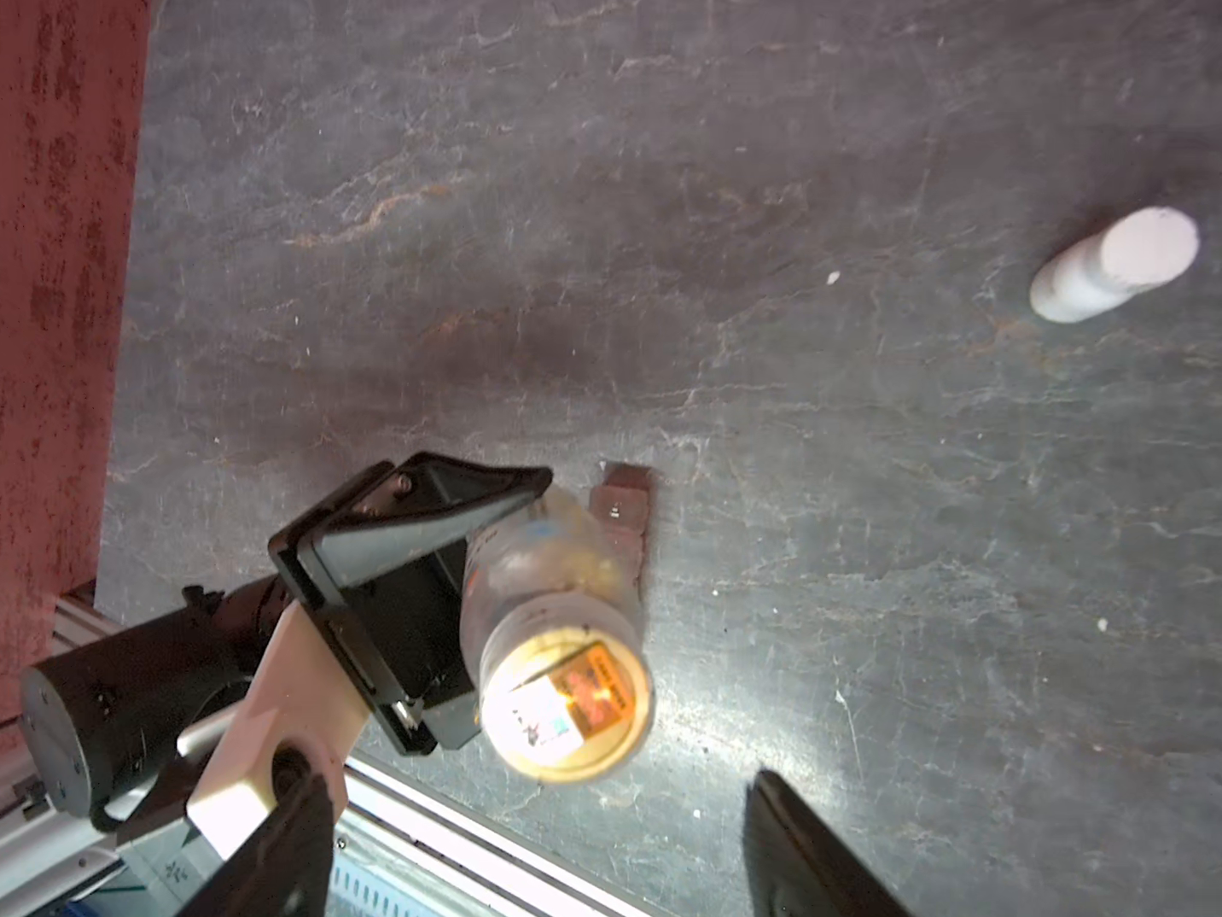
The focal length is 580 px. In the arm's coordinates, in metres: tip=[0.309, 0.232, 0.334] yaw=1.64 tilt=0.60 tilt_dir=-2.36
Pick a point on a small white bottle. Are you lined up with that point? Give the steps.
Small white bottle: pixel (1146, 248)
Going straight down, the gripper lands at: (586, 729)
Gap right in the image ≈ 0.182 m
Gap up in the image ≈ 0.141 m
Image right, in the arm's axes = (cos(yaw), sin(yaw)) = (cos(1.64), sin(1.64)) = (-0.069, 0.998)
Image up, in the arm's axes = (-sin(yaw), cos(yaw)) = (-0.998, -0.069)
Move = gap right × image right + gap up × image up = 0.182 × (-0.069, 0.998) + 0.141 × (-0.998, -0.069) = (-0.153, 0.172) m
Target = tip + move = (0.309, 0.232) + (-0.153, 0.172) = (0.156, 0.404) m
Length of the move = √((-0.153)² + 0.172²) = 0.230 m
Lined up (within 0.02 m)? 0.230 ≥ 0.02, so no
